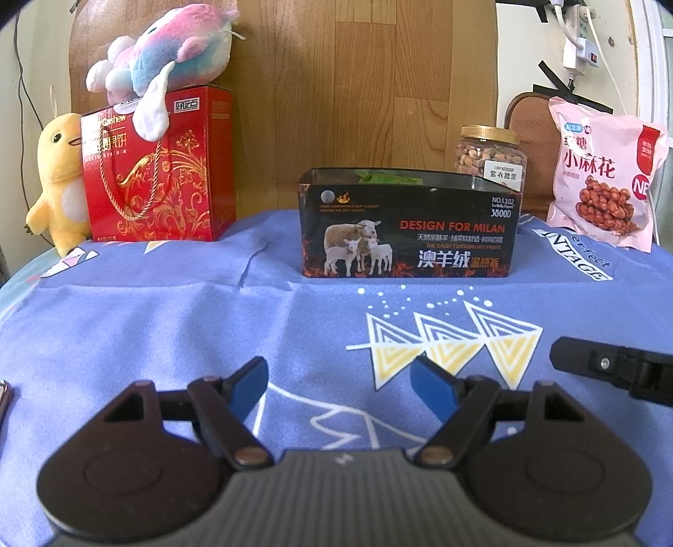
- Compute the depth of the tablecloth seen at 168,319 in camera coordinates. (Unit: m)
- 0.210 metres
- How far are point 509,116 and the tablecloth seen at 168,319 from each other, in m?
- 0.539 metres
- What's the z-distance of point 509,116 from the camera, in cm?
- 40.1 centimetres
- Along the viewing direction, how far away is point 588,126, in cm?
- 33.0 centimetres
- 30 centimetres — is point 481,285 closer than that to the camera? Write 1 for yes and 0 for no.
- 1
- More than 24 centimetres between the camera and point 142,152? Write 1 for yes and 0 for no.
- 1
